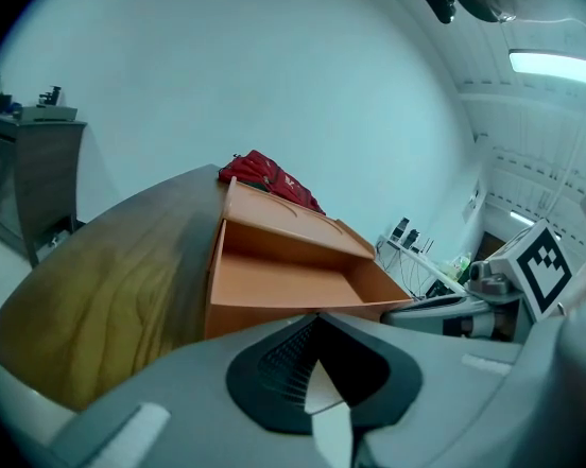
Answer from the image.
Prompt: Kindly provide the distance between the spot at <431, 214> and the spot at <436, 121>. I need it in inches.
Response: about 44.2in

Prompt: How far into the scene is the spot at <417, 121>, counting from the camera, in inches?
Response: about 38.5in

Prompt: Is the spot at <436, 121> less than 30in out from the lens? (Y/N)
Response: N

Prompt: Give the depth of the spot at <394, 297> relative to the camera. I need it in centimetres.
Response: about 19.7cm

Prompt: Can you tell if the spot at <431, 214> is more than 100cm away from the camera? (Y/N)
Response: Y

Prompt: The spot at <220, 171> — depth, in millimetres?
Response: about 568mm

